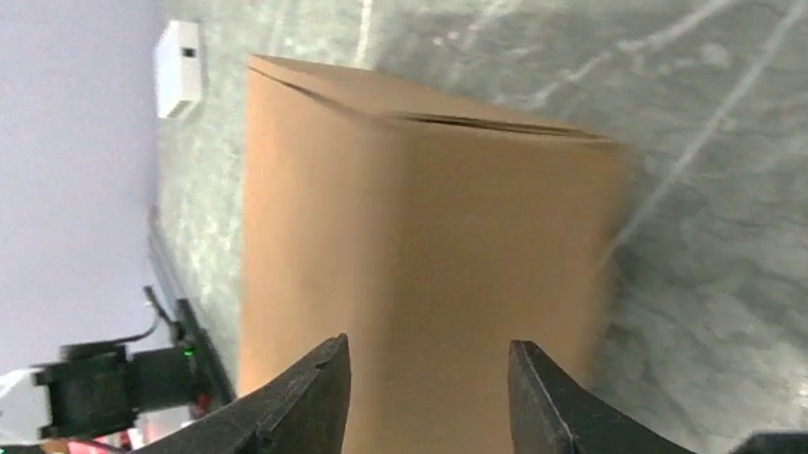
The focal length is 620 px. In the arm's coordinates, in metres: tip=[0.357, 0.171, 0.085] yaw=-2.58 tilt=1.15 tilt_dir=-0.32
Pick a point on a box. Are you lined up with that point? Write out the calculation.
Box: pixel (431, 199)
Going straight down, the gripper lands at: (633, 322)
Error right in the picture: about -0.013 m
Error up in the picture: about 0.037 m
Picture right, in the arm's axes = (cos(yaw), sin(yaw)) = (cos(-2.58), sin(-2.58)) = (-0.846, -0.533)
Picture up, in the arm's axes = (-sin(yaw), cos(yaw)) = (0.533, -0.846)
Move = error right * picture right + error up * picture up = -0.013 * (-0.846, -0.533) + 0.037 * (0.533, -0.846) = (0.031, -0.024) m
Target = tip + move = (0.357, 0.171) + (0.031, -0.024) = (0.388, 0.147) m
Length of the move = sqrt(0.031^2 + (-0.024)^2) = 0.039 m
Lined up (within 0.02 m)? 0.039 >= 0.02, so no
